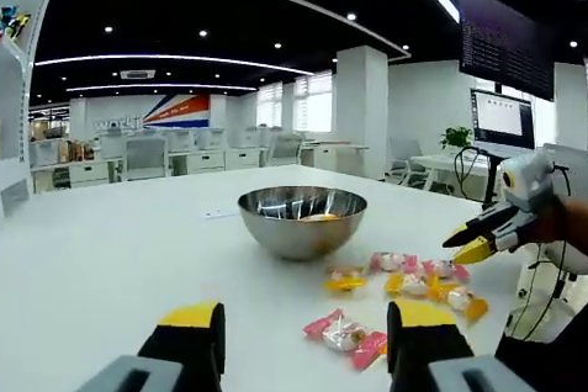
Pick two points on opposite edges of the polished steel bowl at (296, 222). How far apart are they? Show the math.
Physical size: about 15.3 cm
Opposite edges: (245, 223), (359, 223)
Size in pixels = 359 - 245 = 114 px
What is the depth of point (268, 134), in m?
2.90
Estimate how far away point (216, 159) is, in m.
2.49
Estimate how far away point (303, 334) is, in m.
0.23
